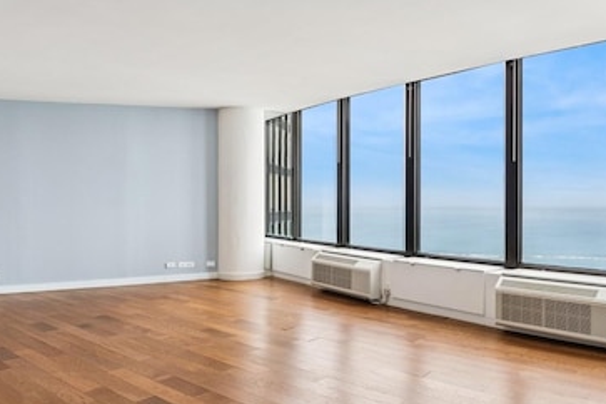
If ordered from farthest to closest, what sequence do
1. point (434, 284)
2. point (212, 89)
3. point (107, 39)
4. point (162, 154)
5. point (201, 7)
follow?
point (162, 154), point (212, 89), point (434, 284), point (107, 39), point (201, 7)

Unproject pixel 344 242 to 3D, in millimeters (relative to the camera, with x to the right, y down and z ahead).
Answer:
(636, 614, 7853)

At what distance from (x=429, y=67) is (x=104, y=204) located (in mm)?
5270

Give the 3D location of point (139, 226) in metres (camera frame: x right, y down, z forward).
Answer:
(-2.52, 0.38, 8.36)

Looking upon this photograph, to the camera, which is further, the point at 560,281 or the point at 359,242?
the point at 359,242

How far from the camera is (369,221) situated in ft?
24.7

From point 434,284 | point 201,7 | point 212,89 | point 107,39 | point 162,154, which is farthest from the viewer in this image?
point 162,154

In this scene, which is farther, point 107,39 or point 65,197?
point 65,197

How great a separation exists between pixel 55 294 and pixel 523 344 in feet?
19.9

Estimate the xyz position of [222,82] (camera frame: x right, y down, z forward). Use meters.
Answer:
(-0.97, -1.46, 6.55)

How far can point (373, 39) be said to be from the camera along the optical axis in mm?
4547

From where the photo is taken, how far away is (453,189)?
6.21m

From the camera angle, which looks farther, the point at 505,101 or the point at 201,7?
the point at 505,101

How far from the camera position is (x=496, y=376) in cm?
379

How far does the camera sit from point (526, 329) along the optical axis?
15.5 ft

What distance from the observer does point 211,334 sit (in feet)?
16.8

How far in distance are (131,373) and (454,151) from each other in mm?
4232

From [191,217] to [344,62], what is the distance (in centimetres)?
431

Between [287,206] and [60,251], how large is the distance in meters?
3.59

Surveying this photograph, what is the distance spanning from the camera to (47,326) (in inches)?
221

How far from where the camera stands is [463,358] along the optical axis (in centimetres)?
426

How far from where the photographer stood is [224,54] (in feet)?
16.9

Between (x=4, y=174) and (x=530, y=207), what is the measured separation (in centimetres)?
692
